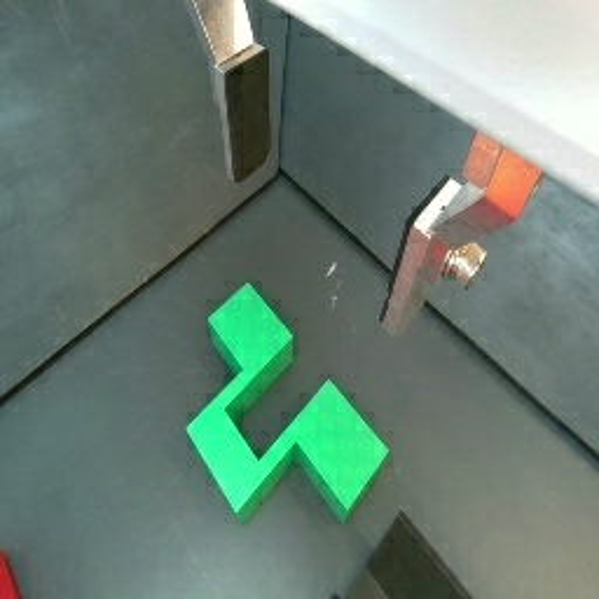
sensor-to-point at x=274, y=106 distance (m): 0.429
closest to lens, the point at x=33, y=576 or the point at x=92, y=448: point at x=33, y=576
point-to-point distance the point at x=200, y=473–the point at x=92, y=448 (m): 0.090
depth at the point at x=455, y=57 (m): 0.065
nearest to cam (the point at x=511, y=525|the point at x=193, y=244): point at x=511, y=525
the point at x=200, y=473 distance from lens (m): 0.283
